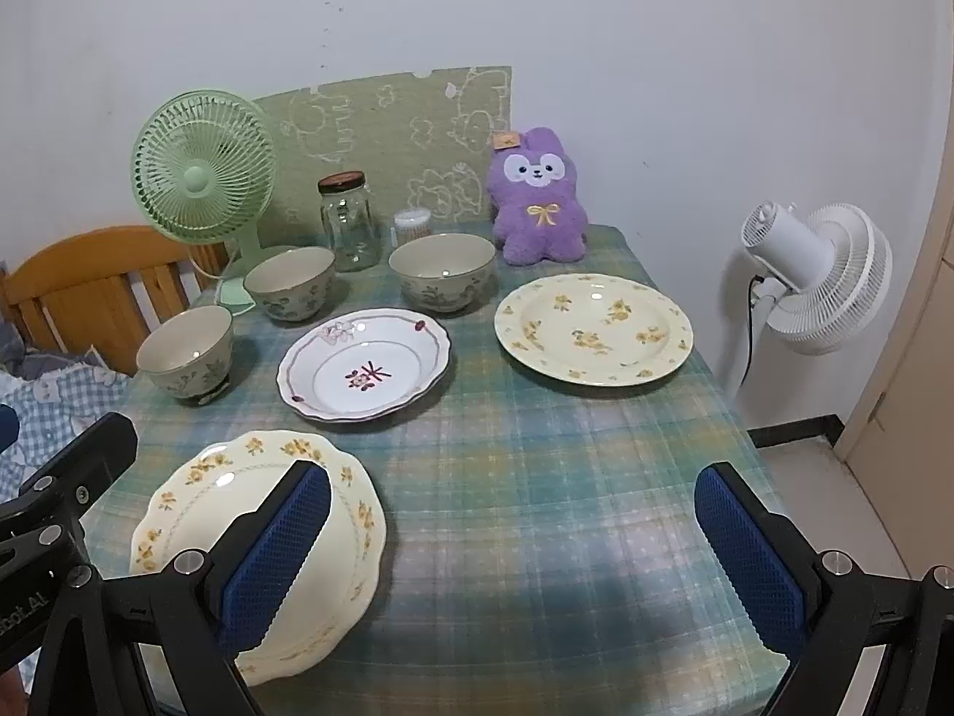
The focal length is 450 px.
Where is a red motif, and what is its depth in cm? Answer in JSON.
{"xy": [364, 373], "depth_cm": 45.2}
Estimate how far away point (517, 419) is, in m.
0.403
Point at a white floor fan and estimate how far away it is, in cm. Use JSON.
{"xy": [817, 274], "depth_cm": 63.5}
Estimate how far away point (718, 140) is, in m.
0.708
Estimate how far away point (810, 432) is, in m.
1.240
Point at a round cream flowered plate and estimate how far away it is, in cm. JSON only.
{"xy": [592, 327], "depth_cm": 51.0}
